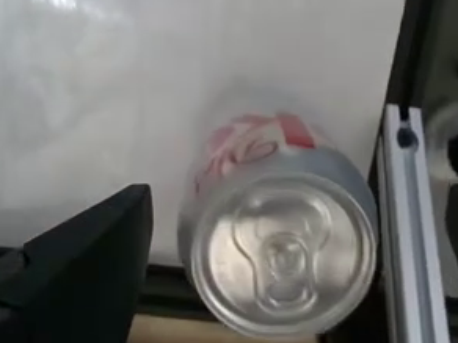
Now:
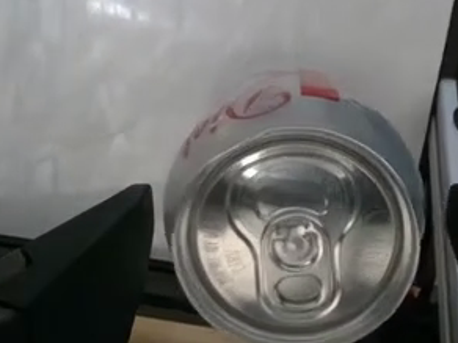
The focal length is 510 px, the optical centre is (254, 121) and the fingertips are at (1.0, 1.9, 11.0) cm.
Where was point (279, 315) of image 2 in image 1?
[270, 311]
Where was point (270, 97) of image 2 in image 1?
[262, 146]
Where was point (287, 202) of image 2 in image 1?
[278, 227]
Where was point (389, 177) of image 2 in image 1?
[353, 207]
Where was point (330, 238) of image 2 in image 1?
[310, 252]
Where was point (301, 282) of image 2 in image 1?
[288, 286]
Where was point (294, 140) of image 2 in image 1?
[282, 180]
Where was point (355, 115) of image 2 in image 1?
[326, 158]
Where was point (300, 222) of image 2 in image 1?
[288, 241]
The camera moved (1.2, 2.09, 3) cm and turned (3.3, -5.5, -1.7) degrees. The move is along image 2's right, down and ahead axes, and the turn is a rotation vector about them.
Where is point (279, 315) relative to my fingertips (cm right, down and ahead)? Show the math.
In image 1: (270, 311)
Lens distortion: small
Corrected for the turn = (270, 311) rotated by (-3.3, 5.5, 1.7) degrees = (314, 348)
Shift in x = 314 - 279 = 35 px
Pixels from centre = 314 - 254 = 60 px
Depth = (focal length × move right - pixels from centre × move ahead) / shift = (510 × 1.2 - 60 × 3) / 35 = (612 - 180) / 35 = 432 / 35 = 12.3 cm
Right of the camera = (x - centre x) × depth / focal length = (279 - 254) × 12.3 / 510 = 0.6 cm
Down from the camera = (y - centre y) × depth / focal length = (315 - 121) × 12.3 / 510 = 4.7 cm
From the fingertips = (right, down, depth) - fingertips = (0.6, 4.7, 12.3) - (1.0, 1.9, 11.0) = (-0.4, 2.8, 1.3) cm
If I closed now, would that point be between the fingertips? no
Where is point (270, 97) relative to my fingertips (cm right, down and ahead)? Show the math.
In image 1: (262, 146)
Lens distortion: small
Corrected for the turn = (262, 146) rotated by (-3.3, 5.5, 1.7) degrees = (310, 177)
Shift in y = 177 - 97 = 80 px
Pixels from centre = 177 - 121 = 56 px
Depth = (focal length × move down - pixels from centre × move ahead) / shift = (510 × 2.09 - 56 × 3) / 80 = (1065.9 - 168) / 80 = 897.9 / 80 = 11.2 cm
Right of the camera = (x - centre x) × depth / focal length = (270 - 254) × 11.2 / 510 = 0.4 cm
Down from the camera = (y - centre y) × depth / focal length = (97 - 121) × 11.2 / 510 = -0.5 cm
From the fingertips = (right, down, depth) - fingertips = (0.4, -0.5, 11.2) - (1.0, 1.9, 11.0) = (-0.6, -2.4, 0.2) cm
If I closed now, would that point be between the fingertips? no
